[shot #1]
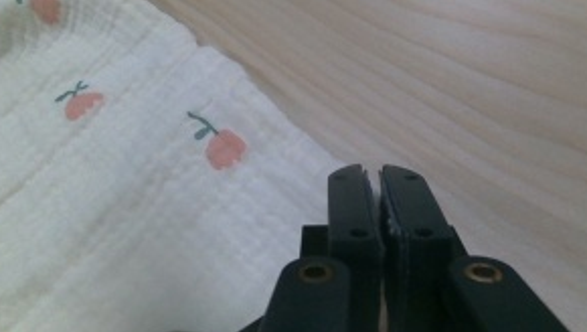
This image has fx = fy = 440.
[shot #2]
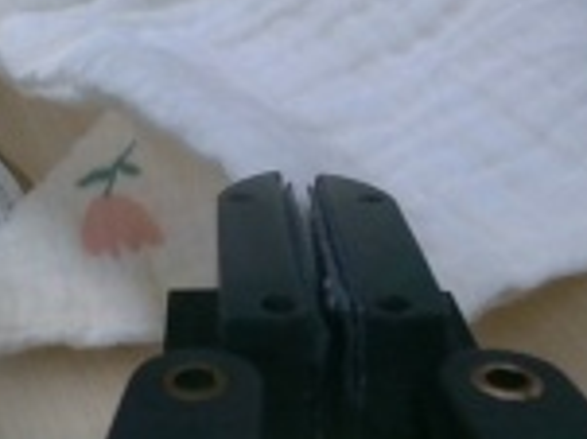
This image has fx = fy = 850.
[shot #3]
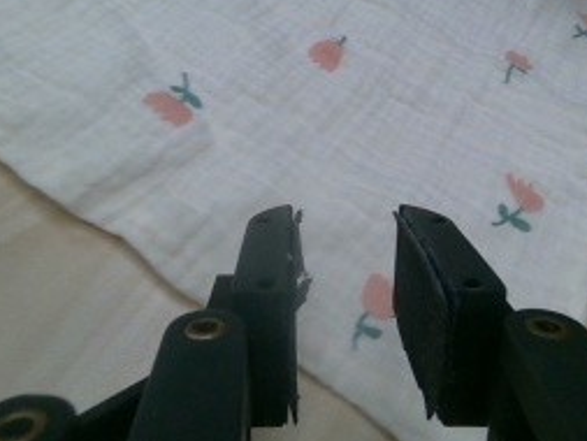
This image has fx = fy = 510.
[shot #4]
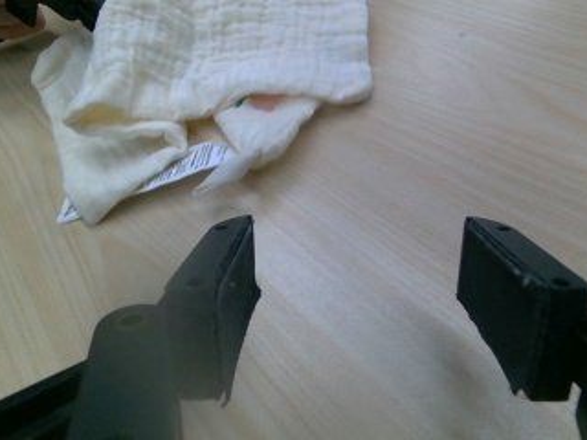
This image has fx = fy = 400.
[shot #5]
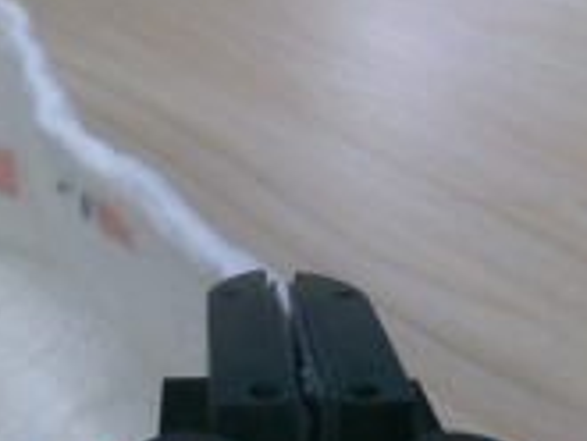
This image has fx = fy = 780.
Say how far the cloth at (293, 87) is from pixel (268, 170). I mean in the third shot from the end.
0.045 m
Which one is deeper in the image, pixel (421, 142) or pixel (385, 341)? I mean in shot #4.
pixel (421, 142)
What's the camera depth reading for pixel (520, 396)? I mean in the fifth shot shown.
0.200 m
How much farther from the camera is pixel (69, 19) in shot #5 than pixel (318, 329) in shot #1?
0.290 m
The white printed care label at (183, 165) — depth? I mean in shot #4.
0.196 m
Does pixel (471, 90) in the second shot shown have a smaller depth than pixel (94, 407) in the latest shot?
yes
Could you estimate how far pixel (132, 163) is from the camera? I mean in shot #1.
0.168 m
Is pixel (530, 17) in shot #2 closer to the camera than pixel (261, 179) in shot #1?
no
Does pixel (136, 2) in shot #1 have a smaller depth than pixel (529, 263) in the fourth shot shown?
no
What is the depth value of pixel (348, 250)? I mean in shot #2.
0.088 m
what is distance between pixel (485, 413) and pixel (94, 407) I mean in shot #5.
0.103 m
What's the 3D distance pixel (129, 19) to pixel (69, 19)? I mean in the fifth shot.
0.029 m
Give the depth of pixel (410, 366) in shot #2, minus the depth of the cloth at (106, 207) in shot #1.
-0.084 m
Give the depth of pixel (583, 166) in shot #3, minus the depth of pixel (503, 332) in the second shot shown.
0.054 m
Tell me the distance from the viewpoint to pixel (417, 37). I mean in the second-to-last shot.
0.219 m
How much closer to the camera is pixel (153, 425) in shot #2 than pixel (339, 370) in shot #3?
0.080 m
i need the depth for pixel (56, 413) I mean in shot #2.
0.162 m
